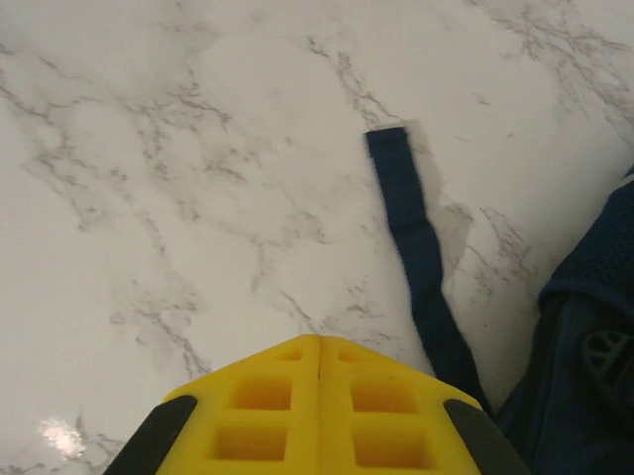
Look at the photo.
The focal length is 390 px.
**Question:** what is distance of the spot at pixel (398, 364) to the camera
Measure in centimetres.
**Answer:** Roughly 7.7 cm.

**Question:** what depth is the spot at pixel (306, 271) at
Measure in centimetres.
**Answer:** Looks like 20.2 cm.

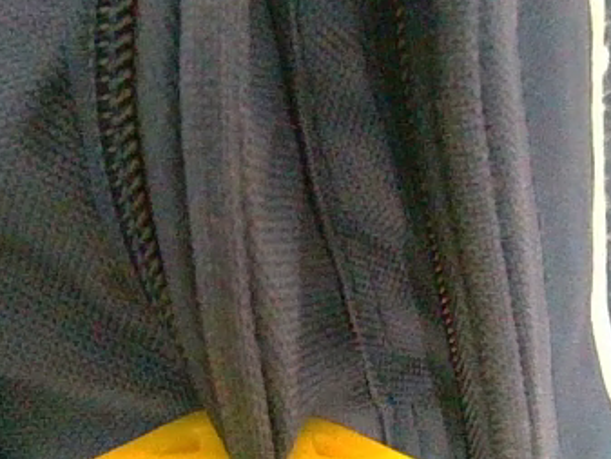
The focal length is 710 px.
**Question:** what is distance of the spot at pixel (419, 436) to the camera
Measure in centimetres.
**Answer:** Roughly 10.1 cm.

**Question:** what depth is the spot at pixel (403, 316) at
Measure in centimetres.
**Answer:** Looks like 9.4 cm.

